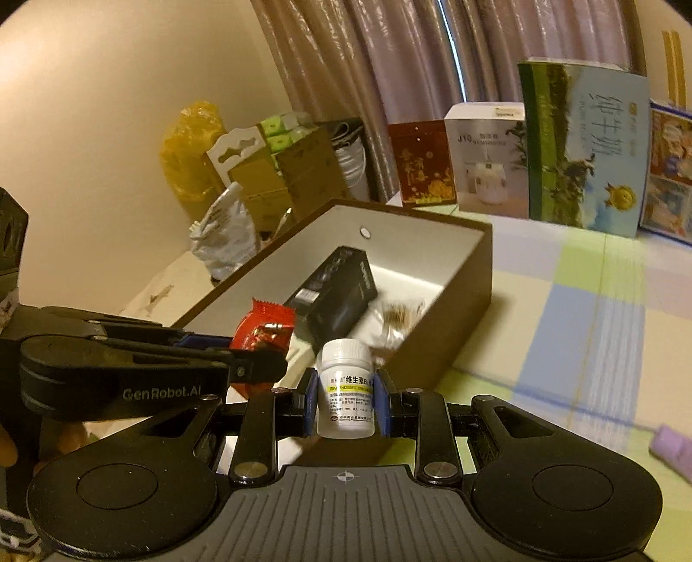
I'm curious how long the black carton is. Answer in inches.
5.1

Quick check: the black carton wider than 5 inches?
no

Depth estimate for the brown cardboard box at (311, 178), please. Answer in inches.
47.5

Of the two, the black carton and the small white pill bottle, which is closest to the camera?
small white pill bottle

